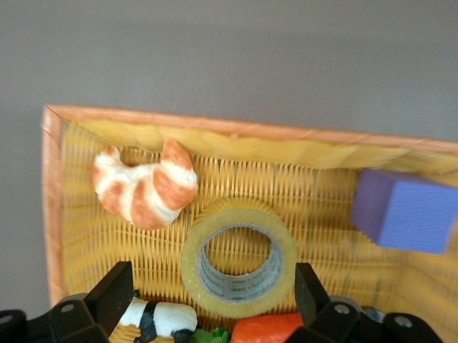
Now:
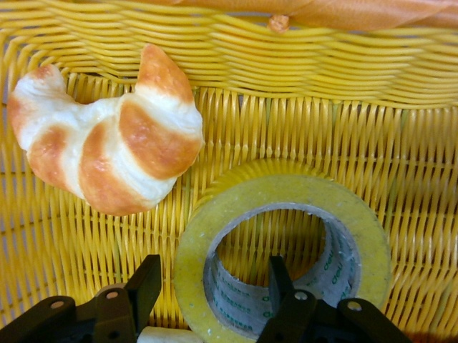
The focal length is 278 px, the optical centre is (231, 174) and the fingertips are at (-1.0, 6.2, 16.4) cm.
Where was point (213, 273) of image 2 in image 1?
[202, 264]
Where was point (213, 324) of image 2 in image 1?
[202, 292]
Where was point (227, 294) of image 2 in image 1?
[211, 277]
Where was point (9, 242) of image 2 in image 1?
[82, 245]
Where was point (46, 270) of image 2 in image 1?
[99, 263]
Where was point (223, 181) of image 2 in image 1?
[209, 210]
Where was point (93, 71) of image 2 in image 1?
[133, 145]
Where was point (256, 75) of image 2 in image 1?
[227, 151]
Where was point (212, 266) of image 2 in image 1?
[202, 260]
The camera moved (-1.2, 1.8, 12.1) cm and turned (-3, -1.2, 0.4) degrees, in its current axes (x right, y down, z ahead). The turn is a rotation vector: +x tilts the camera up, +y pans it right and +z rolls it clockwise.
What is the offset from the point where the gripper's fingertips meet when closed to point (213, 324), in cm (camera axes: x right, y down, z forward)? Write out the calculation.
Match in image 1: (202, 292)
Lens distortion: small
Corrected for the turn = (202, 292) rotated by (3, 1.2, -0.4) degrees = (209, 275)
Disparity in y = 275 − 324 = -49 px
Pixels from centre = 275 − 174 = 101 px
Depth = (focal length × move down − pixels from centre × move ahead) ÷ disparity = (278 × 1.8 − 101 × 12.1) ÷ (-49) = (500.4 − 1222.1) ÷ (-49) = -721.7 ÷ (-49) = 14.7 cm
Right of the camera = (x − centre x) × depth ÷ focal length = (213 − 231) × 14.7 ÷ 278 = -1.0 cm
Down from the camera = (y − centre y) × depth ÷ focal length = (324 − 174) × 14.7 ÷ 278 = 7.9 cm
Offset = (right, down, depth) − fingertips = (-1.0, 7.9, 14.7) − (-1.0, 6.2, 16.4) = (0.0, 1.7, -1.7) cm
Is that point where the fingertips would close? maybe
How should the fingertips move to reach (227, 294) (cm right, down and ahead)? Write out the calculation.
Match in image 1: (211, 277)
Lens distortion: small
Corrected for the turn = (211, 277) rotated by (3, 1.2, -0.4) degrees = (218, 261)
Disparity in y = 261 − 294 = -33 px
Pixels from centre = 261 − 174 = 87 px
Depth = (focal length × move down − pixels from centre × move ahead) ÷ disparity = (278 × 1.8 − 87 × 12.1) ÷ (-33) = (500.4 − 1052.7) ÷ (-33) = -552.3 ÷ (-33) = 16.7 cm
Right of the camera = (x − centre x) × depth ÷ focal length = (227 − 231) × 16.7 ÷ 278 = -0.2 cm
Down from the camera = (y − centre y) × depth ÷ focal length = (294 − 174) × 16.7 ÷ 278 = 7.2 cm
Offset = (right, down, depth) − fingertips = (-0.2, 7.2, 16.7) − (-1.0, 6.2, 16.4) = (0.8, 1.0, 0.3) cm
Is that point where the fingertips would close? maybe
